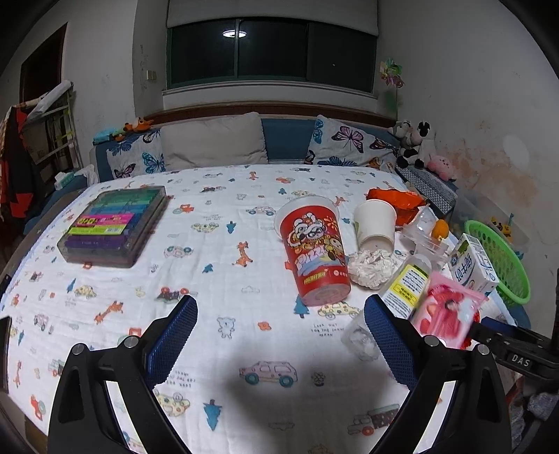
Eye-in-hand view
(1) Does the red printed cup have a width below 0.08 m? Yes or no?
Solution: Yes
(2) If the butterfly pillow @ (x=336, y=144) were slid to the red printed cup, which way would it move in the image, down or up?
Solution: Down
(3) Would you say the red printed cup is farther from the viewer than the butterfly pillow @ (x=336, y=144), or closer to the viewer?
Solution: Closer
